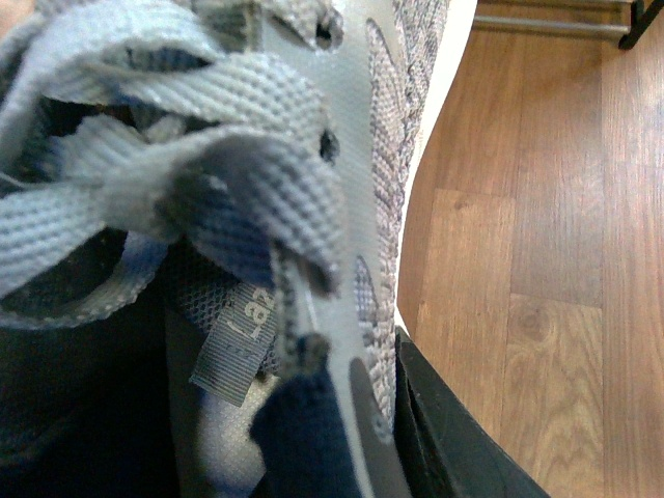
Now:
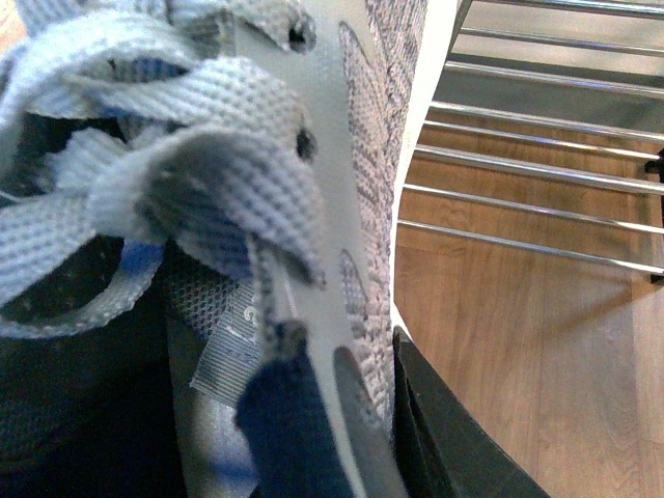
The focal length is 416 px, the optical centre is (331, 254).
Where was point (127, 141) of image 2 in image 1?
moved
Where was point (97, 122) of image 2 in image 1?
moved
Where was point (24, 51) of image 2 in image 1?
moved
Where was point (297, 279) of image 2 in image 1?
moved
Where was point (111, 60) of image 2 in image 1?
moved
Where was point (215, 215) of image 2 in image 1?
moved
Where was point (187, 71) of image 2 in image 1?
moved
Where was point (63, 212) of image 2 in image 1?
moved
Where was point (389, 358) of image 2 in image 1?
on the gripper
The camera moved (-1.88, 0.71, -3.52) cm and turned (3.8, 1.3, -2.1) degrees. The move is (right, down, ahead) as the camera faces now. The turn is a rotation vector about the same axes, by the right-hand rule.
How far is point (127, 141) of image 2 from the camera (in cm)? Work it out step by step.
In image 1: it moved, so can't triangulate
Estimated depth: about 6.2 cm
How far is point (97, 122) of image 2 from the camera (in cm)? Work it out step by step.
In image 1: it moved, so can't triangulate
Estimated depth: about 6.5 cm
